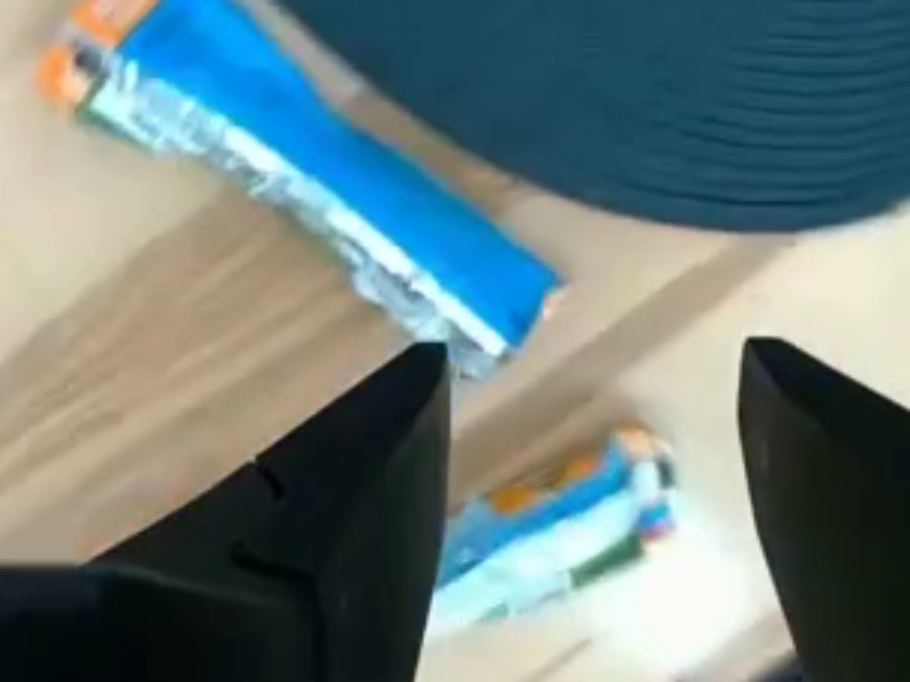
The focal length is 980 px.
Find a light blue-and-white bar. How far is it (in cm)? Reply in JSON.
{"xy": [554, 527], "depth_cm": 25.5}
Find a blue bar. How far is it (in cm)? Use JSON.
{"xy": [298, 181], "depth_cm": 20.4}
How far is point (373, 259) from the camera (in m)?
0.220
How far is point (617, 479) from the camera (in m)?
0.262
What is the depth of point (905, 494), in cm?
7.0
